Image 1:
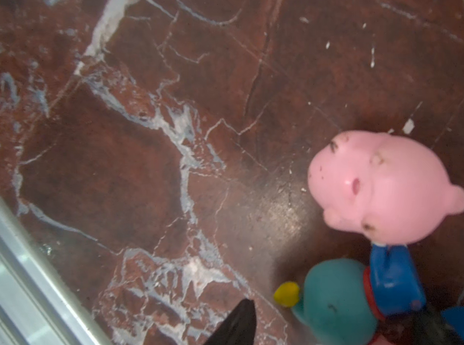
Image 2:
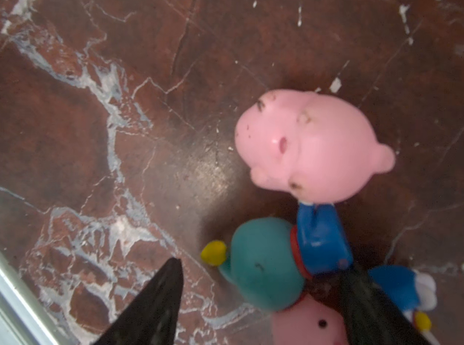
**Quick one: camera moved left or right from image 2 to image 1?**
left

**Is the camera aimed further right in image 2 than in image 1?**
yes

